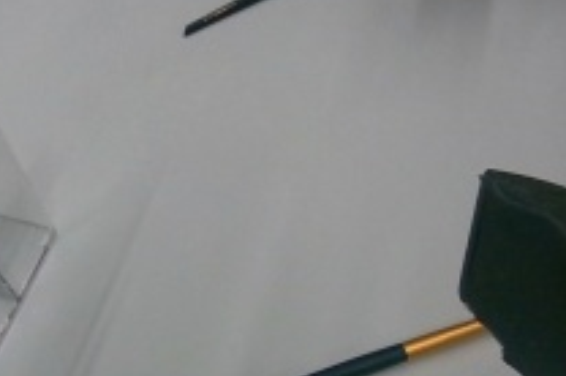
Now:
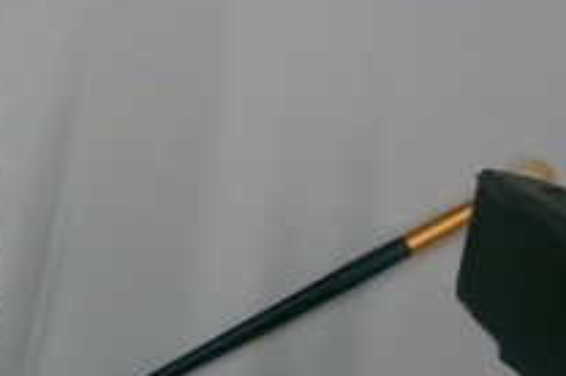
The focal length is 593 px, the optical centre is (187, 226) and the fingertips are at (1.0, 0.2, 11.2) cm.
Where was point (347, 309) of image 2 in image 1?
out of view
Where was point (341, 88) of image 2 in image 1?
[363, 219]
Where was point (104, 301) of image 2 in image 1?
[141, 358]
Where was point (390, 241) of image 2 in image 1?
[389, 345]
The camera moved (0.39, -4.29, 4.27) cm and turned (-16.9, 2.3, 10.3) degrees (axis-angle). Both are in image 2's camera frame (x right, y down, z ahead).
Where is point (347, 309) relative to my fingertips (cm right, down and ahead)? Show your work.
Same point in image 1: out of view, so can't triangulate
Depth by eye ≈ 20.1 cm
Right of the camera = (x - centre x) × depth / focal length = (347 - 187) × 20.1 / 593 = 5.4 cm
Down from the camera = (y - centre y) × depth / focal length = (309 - 226) × 20.1 / 593 = 2.8 cm
Offset = (right, down, depth) - fingertips = (5.4, 2.8, 20.1) - (1.0, 0.2, 11.2) = (4.4, 2.6, 8.9) cm
Between the fingers? no
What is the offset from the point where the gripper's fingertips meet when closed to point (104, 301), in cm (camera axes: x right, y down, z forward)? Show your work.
Same point in image 1: (141, 358)
Lens distortion: small
With the camera's turn undone = (141, 358) rotated by (16.9, -2.3, -10.3) degrees = (127, 190)
Shift in y = 190 - 301 = -111 px
Pixels from centre = 190 - 226 = -36 px
Depth = (focal length × move down - pixels from centre × move ahead) / shift = (593 × (-4.29) - (-36) × 4.27) / (-111) = (-2543.97 - (-153.72)) / (-111) = -2390.25 / (-111) = 21.5 cm
Right of the camera = (x - centre x) × depth / focal length = (104 - 187) × 21.5 / 593 = -3.0 cm
Down from the camera = (y - centre y) × depth / focal length = (301 - 226) × 21.5 / 593 = 2.7 cm
Offset = (right, down, depth) - fingertips = (-3.0, 2.7, 21.5) - (1.0, 0.2, 11.2) = (-4.0, 2.5, 10.3) cm
Between the fingers? no
